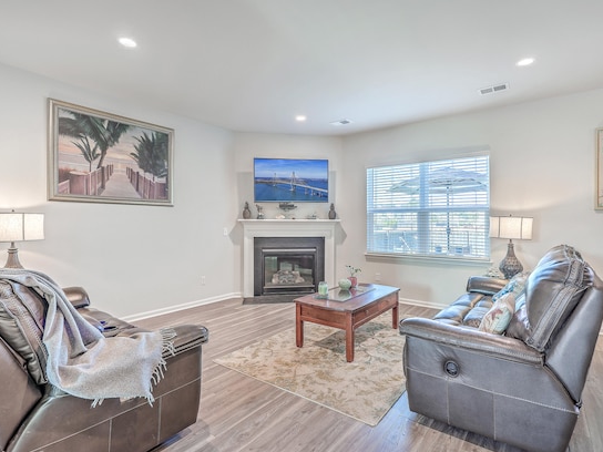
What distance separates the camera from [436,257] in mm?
4535

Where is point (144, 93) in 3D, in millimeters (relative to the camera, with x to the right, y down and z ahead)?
(-1766, -1496, 3773)

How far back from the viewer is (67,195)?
142 inches

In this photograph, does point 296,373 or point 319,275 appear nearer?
point 296,373

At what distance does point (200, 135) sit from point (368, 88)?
2.57 m

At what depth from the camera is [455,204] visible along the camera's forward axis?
448 cm

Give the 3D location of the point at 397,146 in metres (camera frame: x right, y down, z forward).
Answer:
(1.45, -1.20, 4.93)

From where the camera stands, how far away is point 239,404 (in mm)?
2223

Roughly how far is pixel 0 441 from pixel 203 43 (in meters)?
2.72

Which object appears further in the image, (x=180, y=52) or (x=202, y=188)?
(x=202, y=188)

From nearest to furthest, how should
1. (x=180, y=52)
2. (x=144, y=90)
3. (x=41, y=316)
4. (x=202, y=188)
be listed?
(x=41, y=316) < (x=180, y=52) < (x=144, y=90) < (x=202, y=188)

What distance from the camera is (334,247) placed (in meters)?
5.41

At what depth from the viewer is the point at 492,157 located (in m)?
4.14

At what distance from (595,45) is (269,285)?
15.3 feet

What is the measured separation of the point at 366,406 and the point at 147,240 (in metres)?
3.37

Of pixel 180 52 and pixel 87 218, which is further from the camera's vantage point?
pixel 87 218

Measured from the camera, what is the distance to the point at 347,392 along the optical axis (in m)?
2.33

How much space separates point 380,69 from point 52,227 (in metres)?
3.69

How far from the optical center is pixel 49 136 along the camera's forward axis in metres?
3.46

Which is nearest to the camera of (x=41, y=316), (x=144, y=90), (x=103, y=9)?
(x=41, y=316)

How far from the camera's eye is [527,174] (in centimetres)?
389

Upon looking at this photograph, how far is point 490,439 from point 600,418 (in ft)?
2.69

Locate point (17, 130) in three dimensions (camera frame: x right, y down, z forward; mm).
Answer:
(-2743, -928, 3268)
